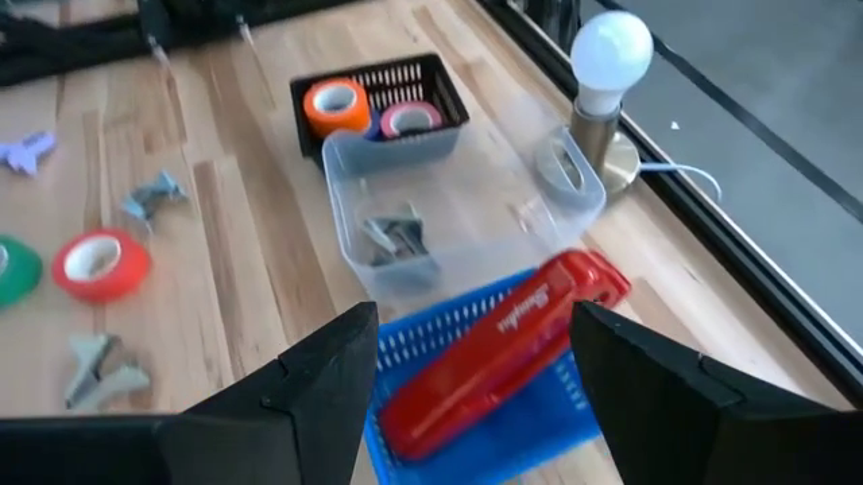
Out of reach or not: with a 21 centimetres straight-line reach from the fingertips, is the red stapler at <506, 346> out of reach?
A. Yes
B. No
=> B. No
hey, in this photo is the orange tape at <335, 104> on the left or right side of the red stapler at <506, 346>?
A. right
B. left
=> B. left
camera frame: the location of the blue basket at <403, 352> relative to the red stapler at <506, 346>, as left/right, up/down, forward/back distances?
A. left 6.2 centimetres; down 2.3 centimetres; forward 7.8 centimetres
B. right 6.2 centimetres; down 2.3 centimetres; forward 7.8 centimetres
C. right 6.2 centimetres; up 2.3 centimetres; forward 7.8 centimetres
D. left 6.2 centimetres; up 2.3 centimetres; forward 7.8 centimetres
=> A. left 6.2 centimetres; down 2.3 centimetres; forward 7.8 centimetres
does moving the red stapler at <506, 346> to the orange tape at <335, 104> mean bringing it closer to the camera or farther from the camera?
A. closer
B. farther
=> B. farther
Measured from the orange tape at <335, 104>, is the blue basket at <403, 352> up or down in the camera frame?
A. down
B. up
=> A. down
